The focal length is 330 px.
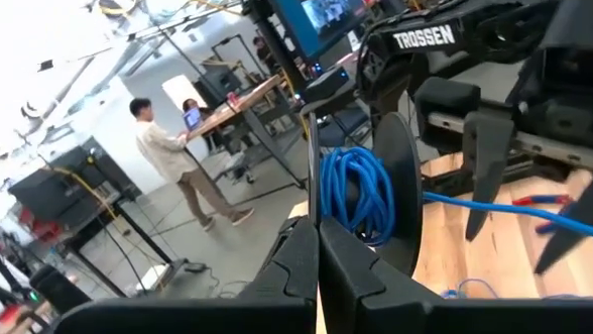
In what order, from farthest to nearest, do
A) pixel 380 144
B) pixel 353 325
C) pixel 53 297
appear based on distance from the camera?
pixel 53 297 > pixel 380 144 > pixel 353 325

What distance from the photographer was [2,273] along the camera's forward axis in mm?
2190

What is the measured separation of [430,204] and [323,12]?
2.447 feet

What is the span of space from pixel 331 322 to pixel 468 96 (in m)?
0.21

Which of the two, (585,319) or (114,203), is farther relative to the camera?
(114,203)

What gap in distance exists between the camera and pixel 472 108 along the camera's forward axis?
234 millimetres

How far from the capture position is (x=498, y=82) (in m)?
2.61

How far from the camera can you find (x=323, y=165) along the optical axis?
136mm

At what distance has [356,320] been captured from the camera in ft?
0.20

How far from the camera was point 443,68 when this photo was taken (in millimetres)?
958

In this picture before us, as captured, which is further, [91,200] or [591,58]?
[91,200]

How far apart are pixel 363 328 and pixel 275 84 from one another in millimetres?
3307

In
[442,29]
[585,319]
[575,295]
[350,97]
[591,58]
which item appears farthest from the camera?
[350,97]

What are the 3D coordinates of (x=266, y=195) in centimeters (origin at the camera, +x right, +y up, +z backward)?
(-32.1, -30.6, -351.8)

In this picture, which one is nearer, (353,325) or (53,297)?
(353,325)

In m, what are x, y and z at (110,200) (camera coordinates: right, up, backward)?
(-1.472, -0.264, -2.535)

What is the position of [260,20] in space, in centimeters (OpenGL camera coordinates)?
(-11.6, 47.4, -106.7)

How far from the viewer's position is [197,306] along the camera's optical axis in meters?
0.03

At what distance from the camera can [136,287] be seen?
113.26 inches

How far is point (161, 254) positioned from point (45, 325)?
1185 millimetres

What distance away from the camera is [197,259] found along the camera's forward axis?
3.15 m

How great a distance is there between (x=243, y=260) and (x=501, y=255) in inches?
90.98

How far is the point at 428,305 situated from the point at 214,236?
3538 millimetres
